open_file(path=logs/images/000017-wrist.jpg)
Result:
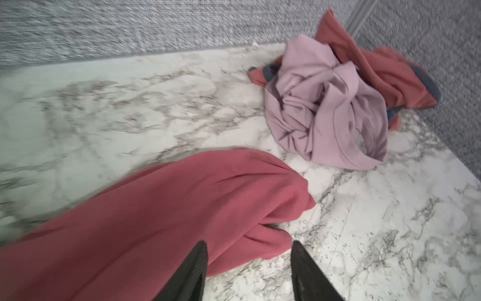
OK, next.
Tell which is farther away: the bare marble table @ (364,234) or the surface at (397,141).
surface at (397,141)
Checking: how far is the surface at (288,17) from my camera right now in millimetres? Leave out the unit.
477
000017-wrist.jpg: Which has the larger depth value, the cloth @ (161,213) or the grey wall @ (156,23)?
grey wall
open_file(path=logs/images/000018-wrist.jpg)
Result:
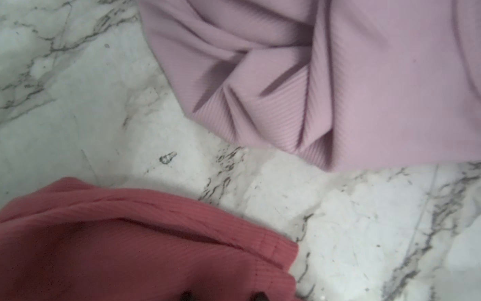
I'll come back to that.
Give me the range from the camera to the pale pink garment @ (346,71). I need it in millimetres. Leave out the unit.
88
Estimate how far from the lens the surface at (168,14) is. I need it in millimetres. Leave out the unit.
110
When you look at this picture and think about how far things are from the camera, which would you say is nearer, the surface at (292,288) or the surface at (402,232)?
surface at (292,288)
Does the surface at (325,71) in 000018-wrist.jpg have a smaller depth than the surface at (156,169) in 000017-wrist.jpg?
yes
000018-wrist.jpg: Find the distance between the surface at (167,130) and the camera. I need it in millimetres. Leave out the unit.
116
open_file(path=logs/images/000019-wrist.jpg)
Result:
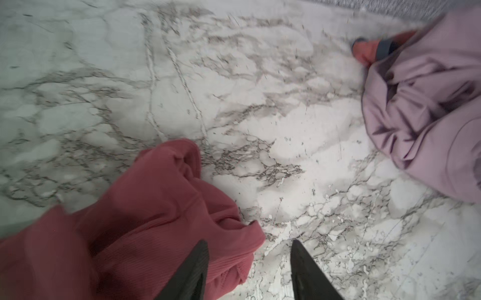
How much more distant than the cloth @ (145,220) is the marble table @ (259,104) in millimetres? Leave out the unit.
101
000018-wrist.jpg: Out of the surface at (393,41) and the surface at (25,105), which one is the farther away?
surface at (25,105)
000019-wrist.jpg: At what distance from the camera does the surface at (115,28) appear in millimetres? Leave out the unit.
232
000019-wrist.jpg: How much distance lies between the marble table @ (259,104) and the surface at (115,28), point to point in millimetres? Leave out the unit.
222
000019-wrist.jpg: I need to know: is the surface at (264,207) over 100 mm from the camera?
yes
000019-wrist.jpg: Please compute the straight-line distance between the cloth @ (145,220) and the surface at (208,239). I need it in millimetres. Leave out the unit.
62
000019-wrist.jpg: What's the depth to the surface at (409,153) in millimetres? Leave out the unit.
249
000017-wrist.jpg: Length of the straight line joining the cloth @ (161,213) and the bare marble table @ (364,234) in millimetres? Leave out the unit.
312
